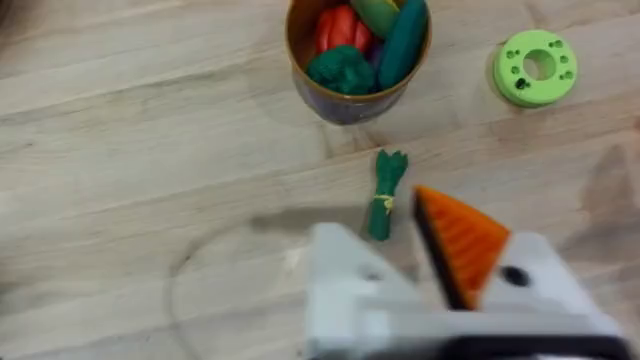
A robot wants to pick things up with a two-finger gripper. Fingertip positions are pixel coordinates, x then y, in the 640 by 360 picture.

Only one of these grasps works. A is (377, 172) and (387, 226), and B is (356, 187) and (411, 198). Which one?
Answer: B

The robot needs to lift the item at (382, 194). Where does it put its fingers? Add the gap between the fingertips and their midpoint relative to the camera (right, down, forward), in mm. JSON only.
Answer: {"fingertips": [[364, 191], [401, 198]], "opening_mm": 41, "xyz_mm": [74, 13, 408]}

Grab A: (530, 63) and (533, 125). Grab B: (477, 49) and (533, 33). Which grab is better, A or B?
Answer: A

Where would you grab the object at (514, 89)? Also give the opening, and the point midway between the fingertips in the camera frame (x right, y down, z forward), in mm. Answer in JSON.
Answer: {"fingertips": [[530, 72], [561, 106]], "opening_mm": 53, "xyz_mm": [266, -109, 423]}

